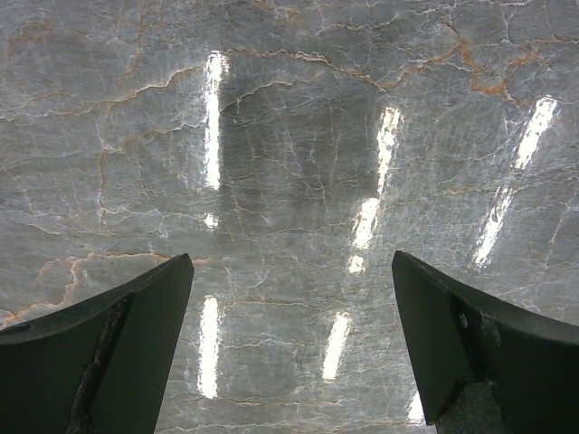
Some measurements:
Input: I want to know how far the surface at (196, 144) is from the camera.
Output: Estimated at 6.8 inches.
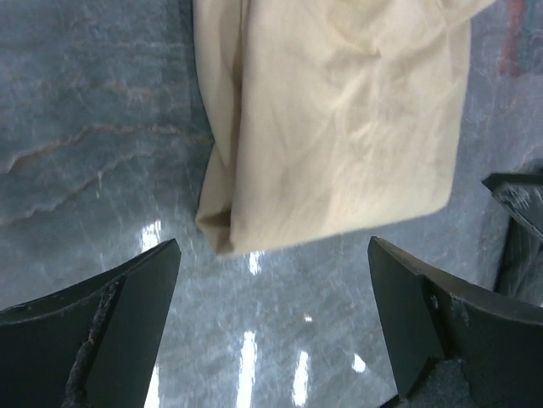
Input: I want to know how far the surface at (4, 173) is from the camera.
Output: Estimated at 5.2 inches.
